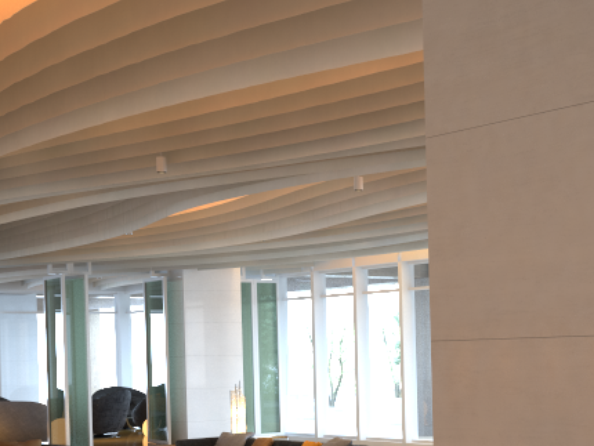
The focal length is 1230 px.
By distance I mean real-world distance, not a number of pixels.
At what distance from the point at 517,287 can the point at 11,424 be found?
2237cm

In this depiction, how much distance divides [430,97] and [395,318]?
19.1 meters

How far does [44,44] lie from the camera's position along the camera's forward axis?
852cm

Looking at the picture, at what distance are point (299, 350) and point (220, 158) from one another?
14407 millimetres

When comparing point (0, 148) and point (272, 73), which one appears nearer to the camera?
point (272, 73)

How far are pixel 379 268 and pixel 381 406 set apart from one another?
2603 mm

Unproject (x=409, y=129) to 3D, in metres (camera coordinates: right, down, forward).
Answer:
(0.87, -0.72, 9.60)

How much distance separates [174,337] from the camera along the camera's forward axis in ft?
78.7

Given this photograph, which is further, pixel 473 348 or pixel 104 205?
pixel 104 205

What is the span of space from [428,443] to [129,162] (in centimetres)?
1132

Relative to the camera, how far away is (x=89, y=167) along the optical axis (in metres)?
12.2

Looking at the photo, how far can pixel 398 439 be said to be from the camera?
22.4 m

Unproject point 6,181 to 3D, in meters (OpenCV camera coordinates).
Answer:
(-2.87, -0.38, 13.07)

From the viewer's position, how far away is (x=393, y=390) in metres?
22.7

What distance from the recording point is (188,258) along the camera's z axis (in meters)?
22.3

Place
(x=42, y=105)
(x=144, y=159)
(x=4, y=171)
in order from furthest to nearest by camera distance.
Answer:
(x=4, y=171), (x=144, y=159), (x=42, y=105)

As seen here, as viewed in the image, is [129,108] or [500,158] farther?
[129,108]

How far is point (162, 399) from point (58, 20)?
54.9 ft

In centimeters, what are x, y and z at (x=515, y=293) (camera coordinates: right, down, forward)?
(62, 20, 345)

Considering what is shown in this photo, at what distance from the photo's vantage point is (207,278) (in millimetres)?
24089

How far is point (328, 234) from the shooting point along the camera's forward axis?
18275mm

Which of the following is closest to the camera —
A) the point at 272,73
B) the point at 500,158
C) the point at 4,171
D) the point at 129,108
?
the point at 500,158

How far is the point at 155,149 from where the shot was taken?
11370 millimetres
